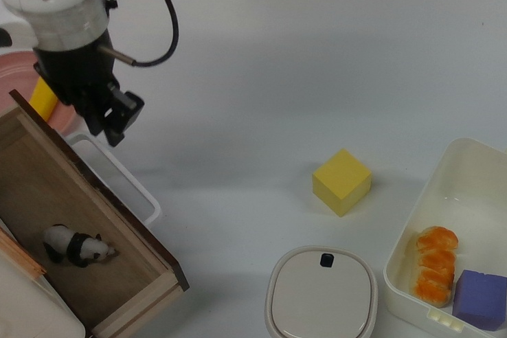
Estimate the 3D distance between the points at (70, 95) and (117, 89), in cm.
6.6
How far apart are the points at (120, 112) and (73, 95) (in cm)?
6.4
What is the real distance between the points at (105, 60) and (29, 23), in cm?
8.7
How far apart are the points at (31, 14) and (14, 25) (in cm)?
2.4
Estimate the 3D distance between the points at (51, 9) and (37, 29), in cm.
3.0
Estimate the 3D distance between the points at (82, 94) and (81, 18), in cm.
11.9
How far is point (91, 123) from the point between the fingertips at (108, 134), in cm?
2.5
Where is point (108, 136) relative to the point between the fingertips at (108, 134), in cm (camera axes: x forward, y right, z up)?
-2.5, 1.0, -0.6
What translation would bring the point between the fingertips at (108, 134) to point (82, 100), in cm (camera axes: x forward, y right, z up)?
-5.6, -0.7, 3.1
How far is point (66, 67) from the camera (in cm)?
59.9
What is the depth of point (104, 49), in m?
0.613
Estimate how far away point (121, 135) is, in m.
0.738
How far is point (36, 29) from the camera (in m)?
0.548
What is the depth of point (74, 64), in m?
0.598
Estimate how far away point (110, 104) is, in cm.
69.1
